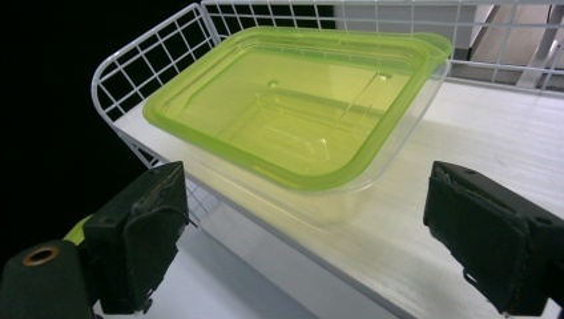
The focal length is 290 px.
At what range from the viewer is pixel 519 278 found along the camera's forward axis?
6.1 centimetres

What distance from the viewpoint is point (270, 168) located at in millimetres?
116

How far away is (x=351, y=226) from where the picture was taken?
142 millimetres

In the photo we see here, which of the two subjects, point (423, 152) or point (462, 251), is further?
point (423, 152)

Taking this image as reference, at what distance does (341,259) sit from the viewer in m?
0.133

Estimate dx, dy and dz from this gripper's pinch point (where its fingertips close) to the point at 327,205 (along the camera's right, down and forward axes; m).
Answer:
(0.016, 0.018, 0.042)

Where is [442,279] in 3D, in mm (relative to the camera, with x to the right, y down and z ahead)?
(65, 49, 116)

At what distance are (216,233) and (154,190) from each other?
0.333m

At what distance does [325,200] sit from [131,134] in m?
0.197

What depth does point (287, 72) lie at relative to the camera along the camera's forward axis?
18.9cm

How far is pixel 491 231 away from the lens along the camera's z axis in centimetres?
6.7

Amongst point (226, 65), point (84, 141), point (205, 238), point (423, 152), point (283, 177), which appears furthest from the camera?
point (84, 141)

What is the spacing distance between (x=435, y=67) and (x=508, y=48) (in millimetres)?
1768

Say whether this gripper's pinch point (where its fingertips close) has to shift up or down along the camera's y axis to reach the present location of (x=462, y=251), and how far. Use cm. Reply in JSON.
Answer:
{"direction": "down", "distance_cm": 1.8}

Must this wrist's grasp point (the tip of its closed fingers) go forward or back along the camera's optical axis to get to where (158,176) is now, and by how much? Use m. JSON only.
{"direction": "back", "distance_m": 0.029}

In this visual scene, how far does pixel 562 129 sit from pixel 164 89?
0.225 m

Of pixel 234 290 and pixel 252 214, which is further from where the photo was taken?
pixel 234 290

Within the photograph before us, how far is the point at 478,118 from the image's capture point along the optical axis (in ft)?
0.541

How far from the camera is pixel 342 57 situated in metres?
0.177

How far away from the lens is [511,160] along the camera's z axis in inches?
5.60

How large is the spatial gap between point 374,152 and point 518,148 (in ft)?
0.306

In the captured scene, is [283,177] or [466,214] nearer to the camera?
[466,214]

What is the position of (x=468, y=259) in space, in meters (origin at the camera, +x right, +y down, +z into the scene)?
(0.049, 0.026, 0.075)

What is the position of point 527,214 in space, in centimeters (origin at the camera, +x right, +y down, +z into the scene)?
(5.2, 1.2, 6.1)

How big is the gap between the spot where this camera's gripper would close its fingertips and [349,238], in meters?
0.047

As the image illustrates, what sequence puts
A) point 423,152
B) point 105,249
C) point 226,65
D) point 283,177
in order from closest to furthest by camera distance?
1. point 105,249
2. point 283,177
3. point 423,152
4. point 226,65

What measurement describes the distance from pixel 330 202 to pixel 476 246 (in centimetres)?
8.6
